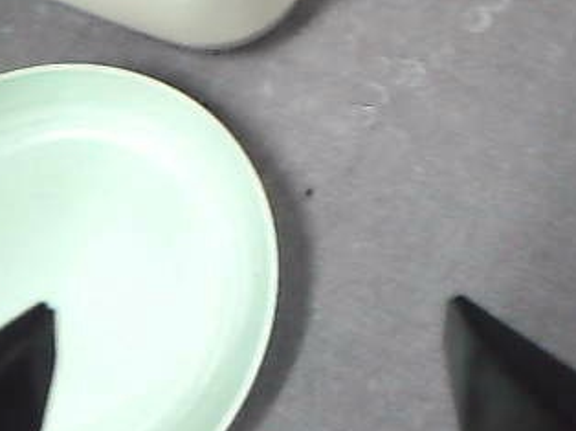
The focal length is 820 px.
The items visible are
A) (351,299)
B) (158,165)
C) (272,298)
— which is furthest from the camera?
(158,165)

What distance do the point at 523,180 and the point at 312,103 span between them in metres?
0.099

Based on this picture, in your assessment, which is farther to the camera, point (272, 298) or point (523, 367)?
point (272, 298)

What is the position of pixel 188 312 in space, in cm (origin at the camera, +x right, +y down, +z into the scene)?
(-4.2, 4.0, 34.9)

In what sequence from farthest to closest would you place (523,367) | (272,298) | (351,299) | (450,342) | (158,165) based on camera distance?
(158,165) > (351,299) > (272,298) > (450,342) > (523,367)

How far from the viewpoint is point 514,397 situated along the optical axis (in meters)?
0.099

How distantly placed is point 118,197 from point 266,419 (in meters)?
0.116

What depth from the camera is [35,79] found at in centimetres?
37.0

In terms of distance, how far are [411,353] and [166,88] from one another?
0.499 feet

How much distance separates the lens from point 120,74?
365mm

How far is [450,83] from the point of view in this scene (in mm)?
381

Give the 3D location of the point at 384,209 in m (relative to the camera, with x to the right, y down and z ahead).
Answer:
(0.042, -0.003, 0.362)

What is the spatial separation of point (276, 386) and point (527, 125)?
158mm

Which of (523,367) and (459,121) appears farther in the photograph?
(459,121)

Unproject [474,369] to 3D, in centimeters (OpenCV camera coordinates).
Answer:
(2.4, 2.0, 11.2)

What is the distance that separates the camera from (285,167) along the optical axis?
0.373 metres

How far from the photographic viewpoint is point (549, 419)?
0.091 m

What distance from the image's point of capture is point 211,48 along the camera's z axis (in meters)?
0.375

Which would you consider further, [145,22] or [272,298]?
[145,22]

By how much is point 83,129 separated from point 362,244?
138 millimetres

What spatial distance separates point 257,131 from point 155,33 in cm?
6.6

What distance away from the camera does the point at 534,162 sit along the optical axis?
364 mm

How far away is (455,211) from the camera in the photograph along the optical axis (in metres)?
0.359
